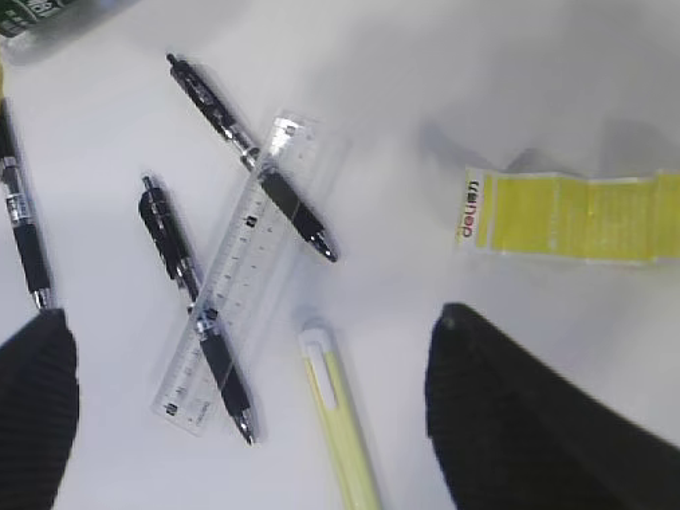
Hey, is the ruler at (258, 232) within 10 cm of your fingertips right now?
no

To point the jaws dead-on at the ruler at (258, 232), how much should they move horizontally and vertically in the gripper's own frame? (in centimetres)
right: 0.9 cm, then down: 8.9 cm

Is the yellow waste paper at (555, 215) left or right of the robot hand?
right

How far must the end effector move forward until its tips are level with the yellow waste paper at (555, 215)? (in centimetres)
approx. 15.4 cm

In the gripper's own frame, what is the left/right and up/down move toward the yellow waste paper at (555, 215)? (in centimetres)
right: 13.7 cm, then down: 5.8 cm

